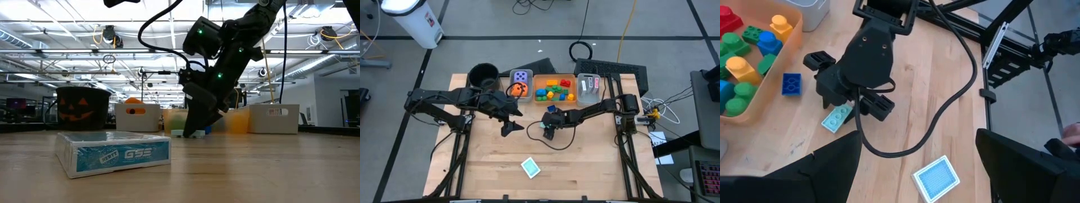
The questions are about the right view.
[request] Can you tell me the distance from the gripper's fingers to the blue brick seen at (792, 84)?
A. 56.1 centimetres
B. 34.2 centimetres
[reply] B
